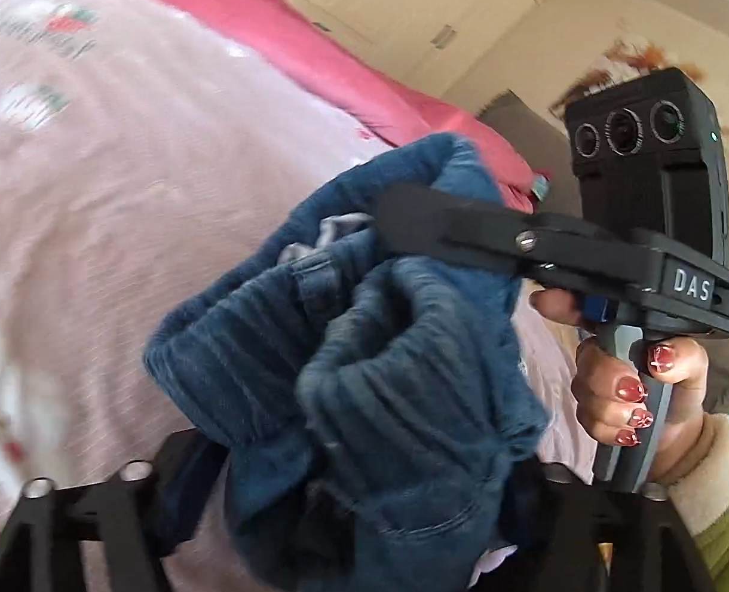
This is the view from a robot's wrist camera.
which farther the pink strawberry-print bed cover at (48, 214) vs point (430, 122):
point (430, 122)
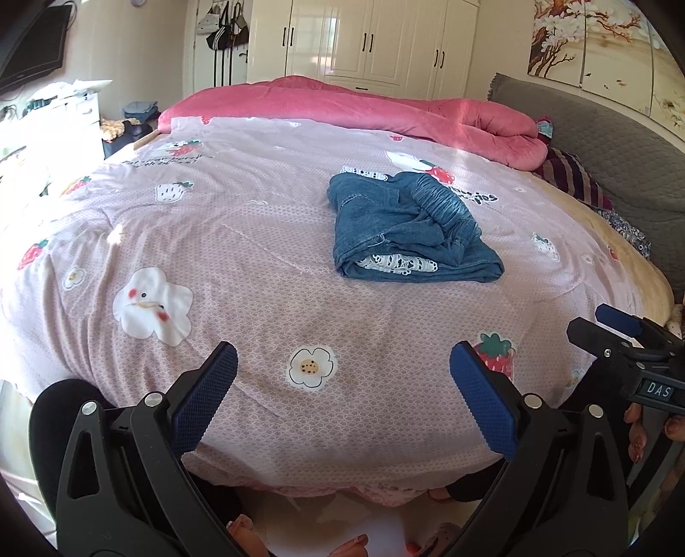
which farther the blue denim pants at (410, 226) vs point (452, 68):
point (452, 68)
